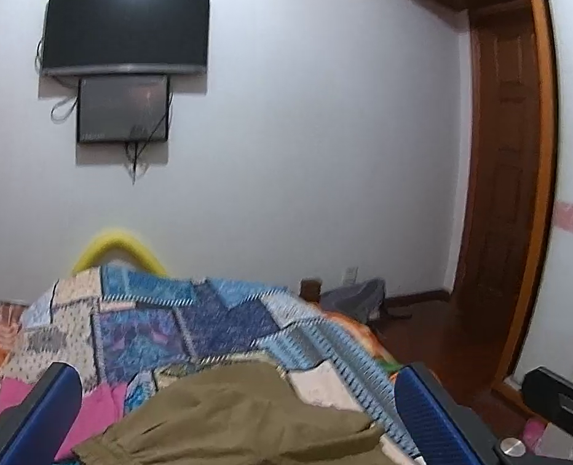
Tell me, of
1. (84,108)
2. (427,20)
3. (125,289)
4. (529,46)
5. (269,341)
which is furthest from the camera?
(427,20)

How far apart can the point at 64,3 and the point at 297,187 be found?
4.730ft

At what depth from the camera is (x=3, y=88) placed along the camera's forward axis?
123.1cm

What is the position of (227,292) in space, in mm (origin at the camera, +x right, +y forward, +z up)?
(-151, 959, -155)

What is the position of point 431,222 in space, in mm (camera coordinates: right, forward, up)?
(964, 2373, 75)

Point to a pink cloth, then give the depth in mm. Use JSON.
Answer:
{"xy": [101, 404], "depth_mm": 518}

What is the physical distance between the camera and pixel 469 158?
2297mm

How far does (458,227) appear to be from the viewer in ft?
7.92

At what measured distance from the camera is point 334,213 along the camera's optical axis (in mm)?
2041

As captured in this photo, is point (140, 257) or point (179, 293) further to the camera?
point (140, 257)

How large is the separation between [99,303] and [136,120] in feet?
3.08

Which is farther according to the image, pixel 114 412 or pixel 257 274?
pixel 257 274

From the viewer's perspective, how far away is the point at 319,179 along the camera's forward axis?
1958mm

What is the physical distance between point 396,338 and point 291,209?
35.31 inches

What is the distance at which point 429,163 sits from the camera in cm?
226.3

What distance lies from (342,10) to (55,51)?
58.03 inches

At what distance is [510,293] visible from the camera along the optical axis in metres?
1.99

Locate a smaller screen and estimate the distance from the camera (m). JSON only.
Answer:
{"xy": [123, 109], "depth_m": 1.424}

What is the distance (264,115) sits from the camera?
1.77m
